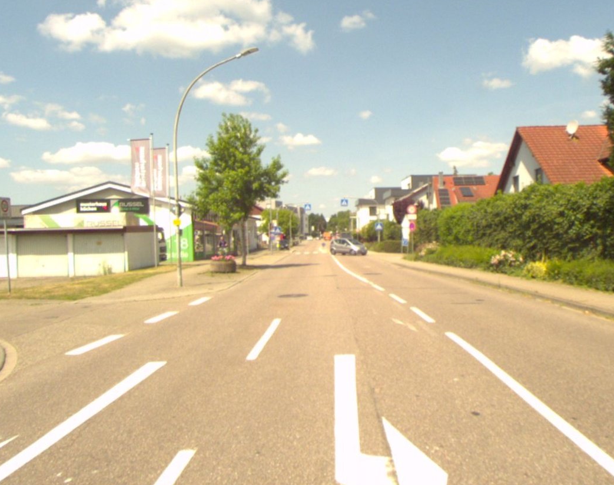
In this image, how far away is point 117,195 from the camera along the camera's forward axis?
41883mm

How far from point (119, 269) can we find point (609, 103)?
75.6 feet

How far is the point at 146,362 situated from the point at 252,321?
3560mm

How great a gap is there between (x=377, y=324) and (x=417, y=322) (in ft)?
2.73

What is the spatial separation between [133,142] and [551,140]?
77.0 feet

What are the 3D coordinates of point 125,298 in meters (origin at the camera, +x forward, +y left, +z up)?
(16.92, 5.51, -1.72)

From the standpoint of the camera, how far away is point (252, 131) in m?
28.7

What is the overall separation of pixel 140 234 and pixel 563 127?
83.6 ft

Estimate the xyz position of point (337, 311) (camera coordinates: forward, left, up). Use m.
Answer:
(12.02, -0.73, -1.56)

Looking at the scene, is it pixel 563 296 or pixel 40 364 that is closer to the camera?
pixel 40 364

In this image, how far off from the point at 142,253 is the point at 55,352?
68.5ft

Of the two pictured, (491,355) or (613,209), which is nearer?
(491,355)

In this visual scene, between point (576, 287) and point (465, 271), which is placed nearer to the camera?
point (576, 287)

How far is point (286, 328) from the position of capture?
10095mm

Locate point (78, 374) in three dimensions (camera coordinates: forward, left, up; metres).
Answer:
(7.28, 2.99, -1.75)

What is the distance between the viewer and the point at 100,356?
828 cm

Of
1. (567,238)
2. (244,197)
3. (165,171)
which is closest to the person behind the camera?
(567,238)

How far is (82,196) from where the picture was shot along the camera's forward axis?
41.8 meters

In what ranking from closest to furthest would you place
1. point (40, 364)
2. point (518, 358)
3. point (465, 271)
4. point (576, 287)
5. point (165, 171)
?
1. point (518, 358)
2. point (40, 364)
3. point (576, 287)
4. point (465, 271)
5. point (165, 171)

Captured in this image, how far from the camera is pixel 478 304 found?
42.9ft

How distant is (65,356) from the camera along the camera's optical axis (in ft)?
28.2

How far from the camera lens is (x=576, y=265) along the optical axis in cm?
1482

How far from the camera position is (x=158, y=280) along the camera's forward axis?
21.8m
